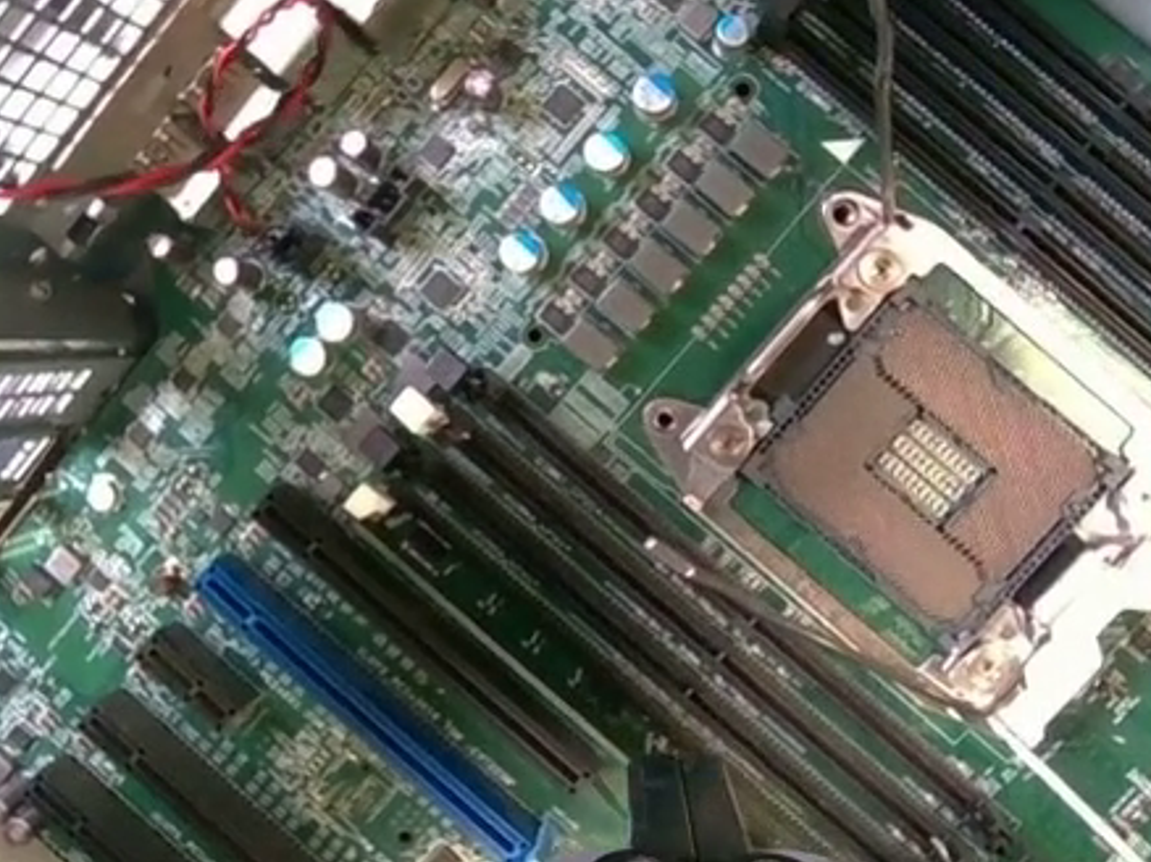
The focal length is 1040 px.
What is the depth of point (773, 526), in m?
0.217
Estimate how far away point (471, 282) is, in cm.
22.1
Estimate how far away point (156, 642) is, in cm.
21.9
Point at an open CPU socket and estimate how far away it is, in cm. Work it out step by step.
Position in the image: (926, 458)
Edges: (855, 569), (1071, 318)
Size in the image = sqrt((1071 - 855)**2 + (569 - 318)**2) = 331 px
True size ~ 6.8 cm
Distance from the camera = focal length * true size / size in the image = 1040 * 6.8 / 331 = 21.4 cm
